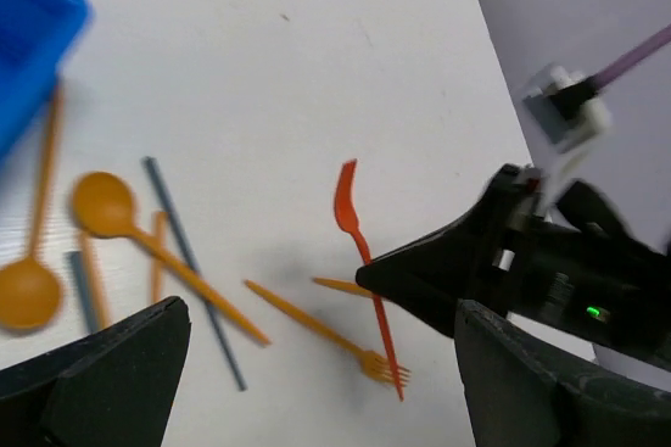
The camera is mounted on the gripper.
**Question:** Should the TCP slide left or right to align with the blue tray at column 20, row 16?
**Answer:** left

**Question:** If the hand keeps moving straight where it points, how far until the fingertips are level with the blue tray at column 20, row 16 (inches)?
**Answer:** 7.9

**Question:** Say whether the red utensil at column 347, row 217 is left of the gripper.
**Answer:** No.

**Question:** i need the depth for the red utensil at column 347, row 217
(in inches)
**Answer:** 12.5

